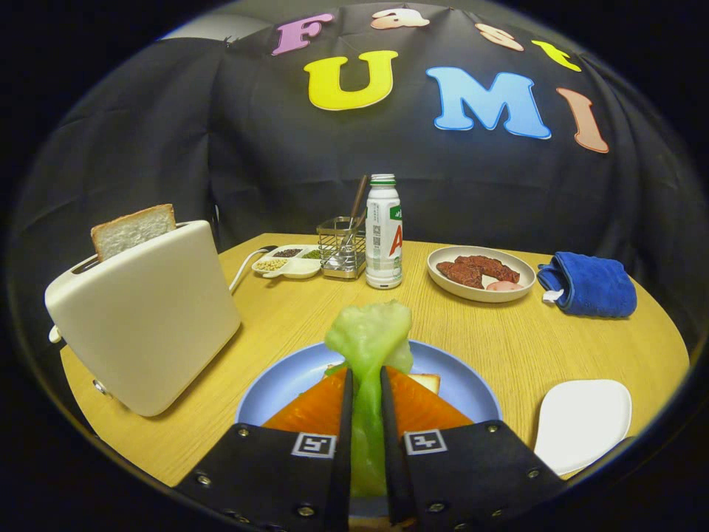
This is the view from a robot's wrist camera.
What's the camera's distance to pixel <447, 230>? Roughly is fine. 0.65 m.
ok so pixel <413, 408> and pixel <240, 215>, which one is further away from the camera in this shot Pixel <240, 215>.
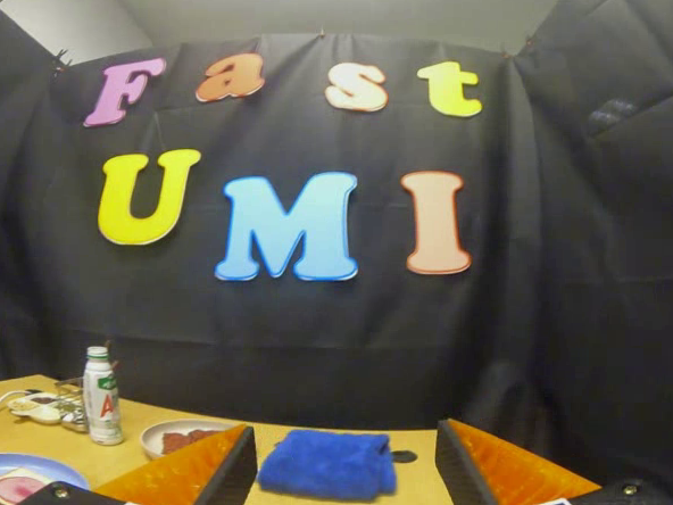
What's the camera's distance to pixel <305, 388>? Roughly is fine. 0.62 m.
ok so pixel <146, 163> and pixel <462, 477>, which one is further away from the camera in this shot Pixel <146, 163>.
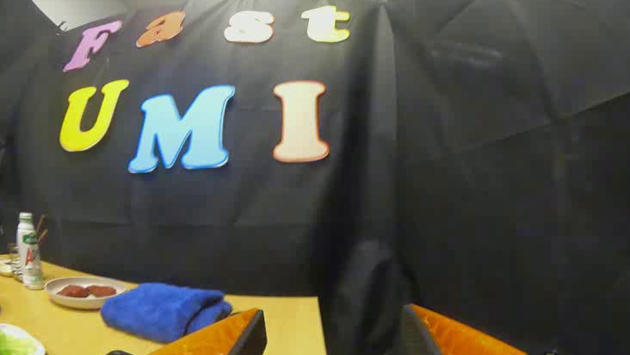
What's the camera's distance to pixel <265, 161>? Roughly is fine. 0.65 m.
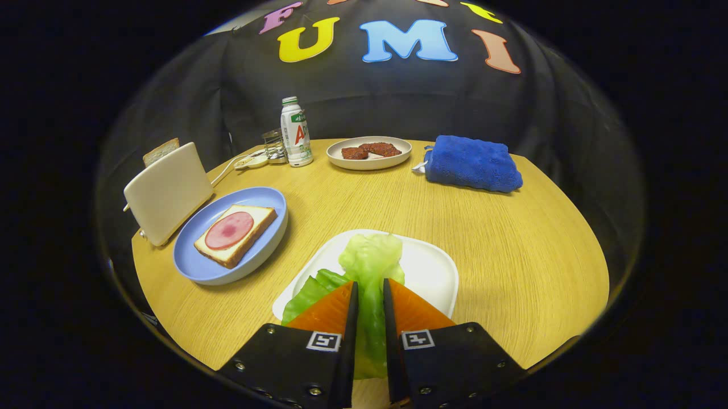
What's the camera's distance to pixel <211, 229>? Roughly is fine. 0.22 m.
